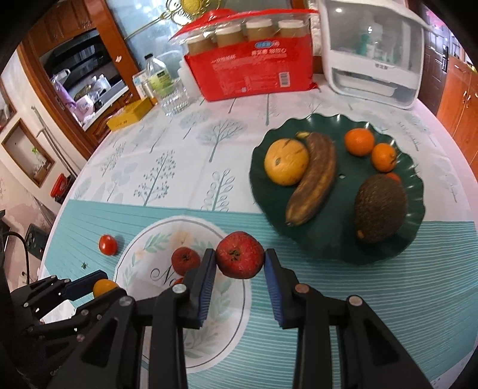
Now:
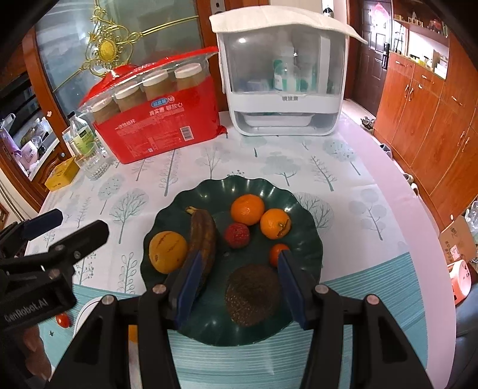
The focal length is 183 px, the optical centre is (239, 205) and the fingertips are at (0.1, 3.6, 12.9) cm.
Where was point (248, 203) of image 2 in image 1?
[361, 134]
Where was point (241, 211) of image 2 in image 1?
[356, 139]
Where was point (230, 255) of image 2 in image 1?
[346, 178]
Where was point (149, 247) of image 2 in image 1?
[268, 152]
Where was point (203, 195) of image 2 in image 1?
[312, 126]
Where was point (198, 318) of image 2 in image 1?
[319, 233]
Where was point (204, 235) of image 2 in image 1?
[329, 147]
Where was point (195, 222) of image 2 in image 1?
[316, 138]
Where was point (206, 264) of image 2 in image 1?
[333, 175]
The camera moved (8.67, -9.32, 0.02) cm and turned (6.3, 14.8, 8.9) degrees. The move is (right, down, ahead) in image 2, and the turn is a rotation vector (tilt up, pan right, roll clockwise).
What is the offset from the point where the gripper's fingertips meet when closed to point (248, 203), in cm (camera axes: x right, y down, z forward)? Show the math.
Match in image 1: (361, 134)
Lens distortion: too large to triangulate
Estimated depth ≈ 24.4 cm
Right of the camera = (x − centre x) × depth / focal length = (248 − 239) × 24.4 / 183 = 1.2 cm
Down from the camera = (y − centre y) × depth / focal length = (203 − 205) × 24.4 / 183 = -0.3 cm
Offset = (right, down, depth) − fingertips = (1.2, -0.3, 24.4) − (0.1, 3.6, 12.9) = (1.1, -3.9, 11.5) cm
Between the fingers? no
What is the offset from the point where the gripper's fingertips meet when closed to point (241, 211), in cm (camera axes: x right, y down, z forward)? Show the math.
Match in image 1: (356, 139)
Lens distortion: too large to triangulate
Estimated depth ≈ 24.3 cm
Right of the camera = (x − centre x) × depth / focal length = (241 − 239) × 24.3 / 183 = 0.3 cm
Down from the camera = (y − centre y) × depth / focal length = (211 − 205) × 24.3 / 183 = 0.8 cm
Offset = (right, down, depth) − fingertips = (0.3, 0.8, 24.3) − (0.1, 3.6, 12.9) = (0.2, -2.8, 11.4) cm
Between the fingers? no
